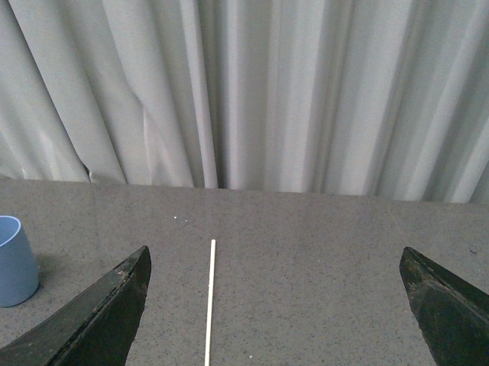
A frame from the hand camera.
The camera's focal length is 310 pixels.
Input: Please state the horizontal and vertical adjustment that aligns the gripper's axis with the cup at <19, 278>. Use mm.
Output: left: 305 millimeters, down: 233 millimeters
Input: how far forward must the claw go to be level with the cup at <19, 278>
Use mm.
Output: 205 millimeters
